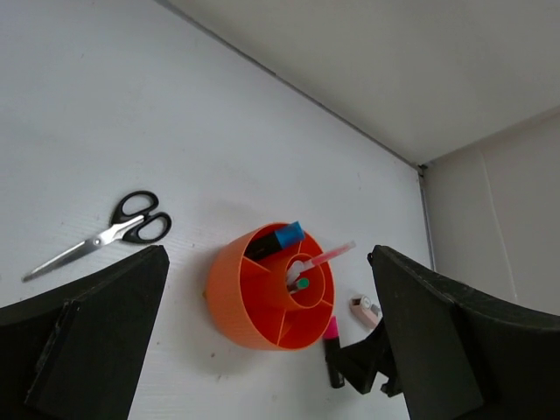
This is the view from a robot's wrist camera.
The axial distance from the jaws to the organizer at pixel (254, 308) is 86 mm.
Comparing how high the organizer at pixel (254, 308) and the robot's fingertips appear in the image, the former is lower.
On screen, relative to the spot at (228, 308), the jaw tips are higher.
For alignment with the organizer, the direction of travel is left.
